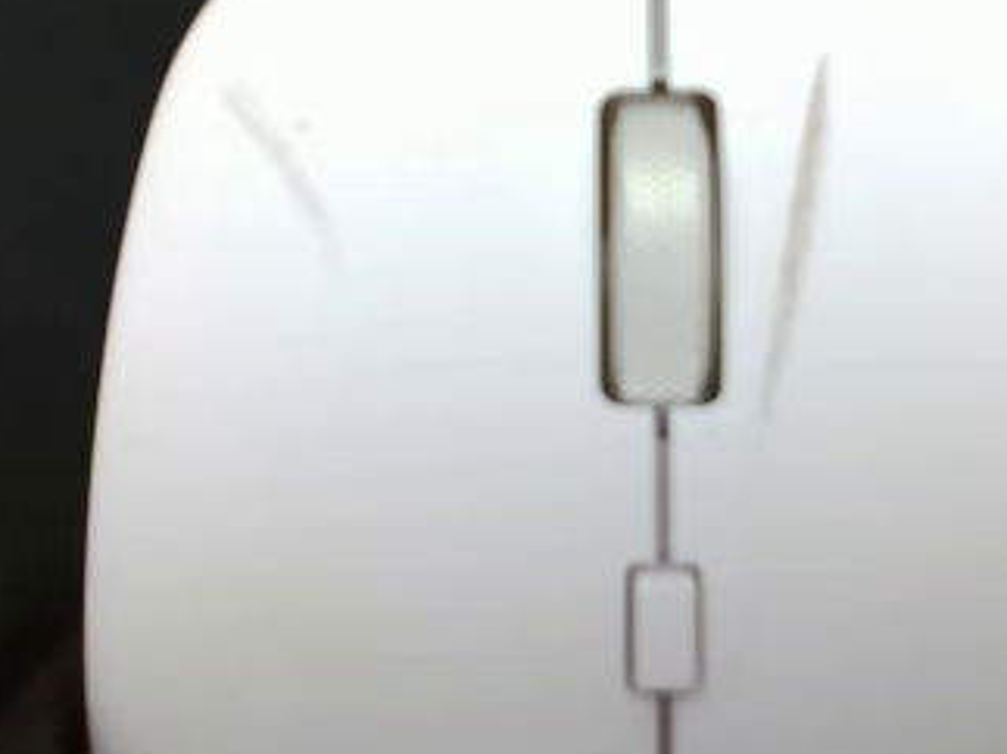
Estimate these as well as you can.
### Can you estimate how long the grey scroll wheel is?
16 mm

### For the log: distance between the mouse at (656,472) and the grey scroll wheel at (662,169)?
16 mm

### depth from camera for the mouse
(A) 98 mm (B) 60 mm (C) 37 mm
A

